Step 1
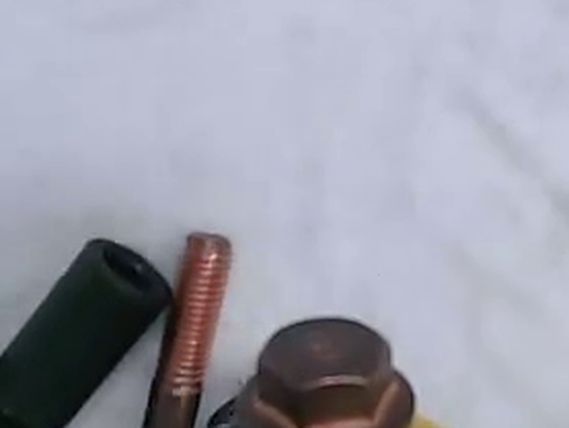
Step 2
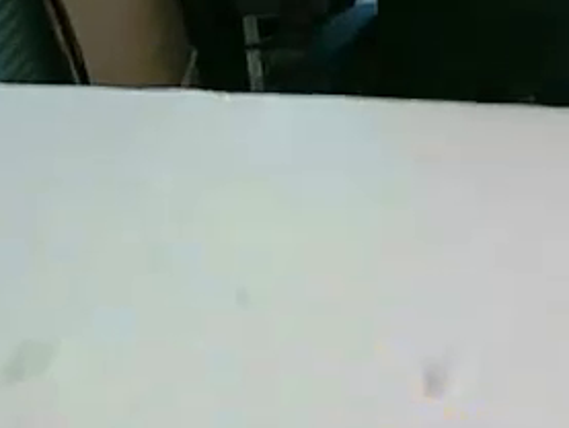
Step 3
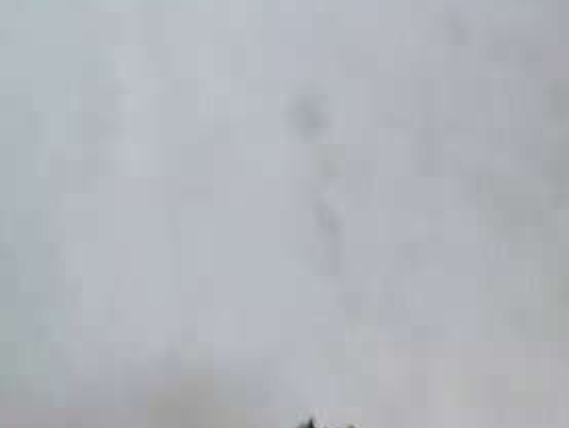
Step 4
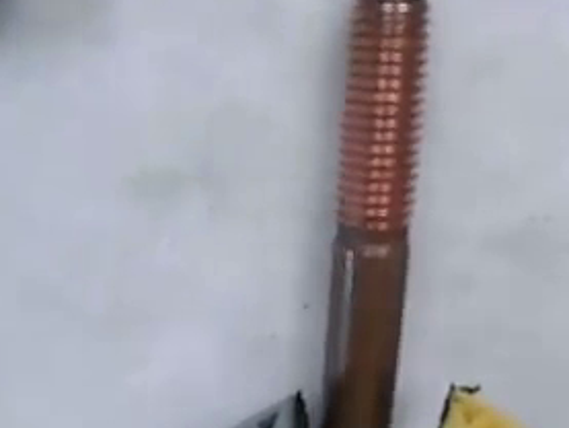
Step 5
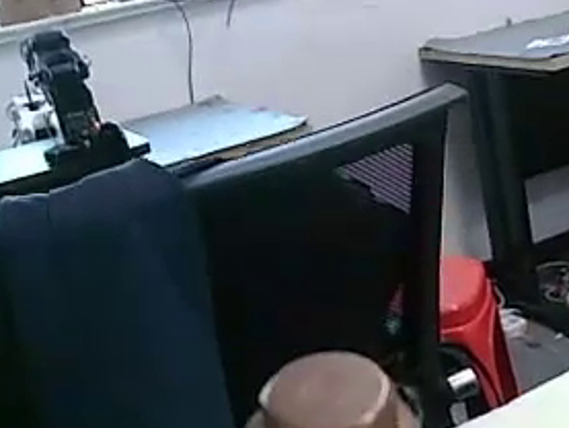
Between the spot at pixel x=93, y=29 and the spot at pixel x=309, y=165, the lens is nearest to the spot at pixel x=309, y=165.
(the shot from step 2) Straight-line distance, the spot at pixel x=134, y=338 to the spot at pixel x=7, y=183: 13.4 cm.
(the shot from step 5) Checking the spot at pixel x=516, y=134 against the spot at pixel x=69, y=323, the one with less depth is the spot at pixel x=69, y=323.
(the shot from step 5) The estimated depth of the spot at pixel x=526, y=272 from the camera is 262.8 cm.
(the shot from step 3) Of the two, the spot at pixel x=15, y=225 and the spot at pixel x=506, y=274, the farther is the spot at pixel x=15, y=225.
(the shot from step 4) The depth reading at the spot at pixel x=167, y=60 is 12.0 cm.
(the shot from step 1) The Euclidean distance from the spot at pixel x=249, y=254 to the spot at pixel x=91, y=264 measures 2.9 cm.
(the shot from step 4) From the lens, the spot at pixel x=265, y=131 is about 12.5 cm away.
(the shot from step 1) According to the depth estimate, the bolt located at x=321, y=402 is 11.1 cm from the camera.
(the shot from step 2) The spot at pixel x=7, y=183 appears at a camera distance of 44.5 cm.
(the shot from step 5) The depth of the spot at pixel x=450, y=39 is 263.6 cm.
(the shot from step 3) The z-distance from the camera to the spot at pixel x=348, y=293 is 16.9 cm.
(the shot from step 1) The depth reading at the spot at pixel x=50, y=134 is 17.9 cm.
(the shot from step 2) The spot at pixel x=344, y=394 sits 31.6 cm from the camera.
